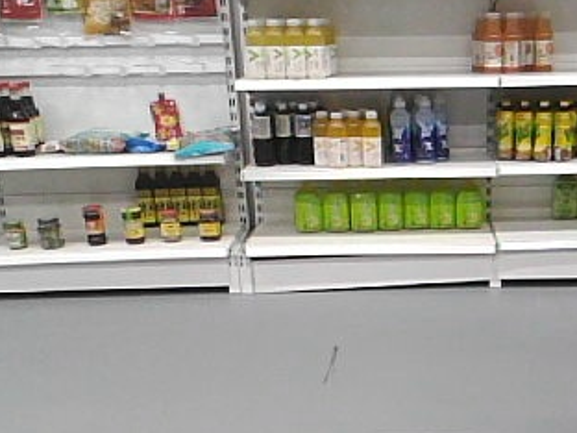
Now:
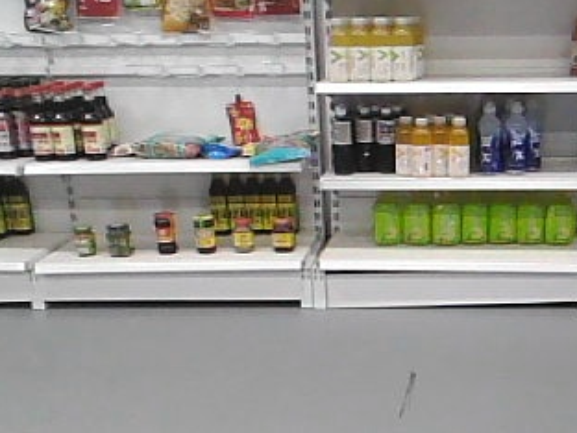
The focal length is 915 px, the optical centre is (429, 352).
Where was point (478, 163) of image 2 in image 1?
[390, 154]
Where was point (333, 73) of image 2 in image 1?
[251, 71]
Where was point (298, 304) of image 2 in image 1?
[226, 290]
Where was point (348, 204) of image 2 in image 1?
[271, 195]
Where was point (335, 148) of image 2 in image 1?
[256, 142]
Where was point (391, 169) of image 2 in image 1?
[309, 160]
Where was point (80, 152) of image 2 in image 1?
[8, 149]
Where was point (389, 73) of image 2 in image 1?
[304, 70]
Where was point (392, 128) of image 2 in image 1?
[309, 122]
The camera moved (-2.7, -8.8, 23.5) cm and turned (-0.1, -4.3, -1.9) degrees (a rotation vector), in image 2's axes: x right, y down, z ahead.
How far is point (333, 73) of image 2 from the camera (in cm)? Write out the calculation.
Same point in image 1: (251, 71)
Lens distortion: small
Corrected for the turn = (251, 71) rotated by (0.1, 4.3, 1.9) degrees = (331, 68)
Parallax in y = 68 - 73 = -5 px, too small to triangulate
Depth by eye ≈ 290.1 cm
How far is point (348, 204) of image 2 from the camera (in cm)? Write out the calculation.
Same point in image 1: (271, 195)
Lens distortion: small
Corrected for the turn = (271, 195) rotated by (0.1, 4.3, 1.9) degrees = (346, 191)
Parallax in y = 191 - 204 = -13 px
Pixels from centre = 191 - 352 = -161 px
Depth = (focal length * move down - pixels from centre * move ahead) / parallax = (915 * (-8.8) - (-161) * 23.5) / (-13) = (-8052 - (-3783.5)) / (-13) = -4268.5 / (-13) = 328.3 cm
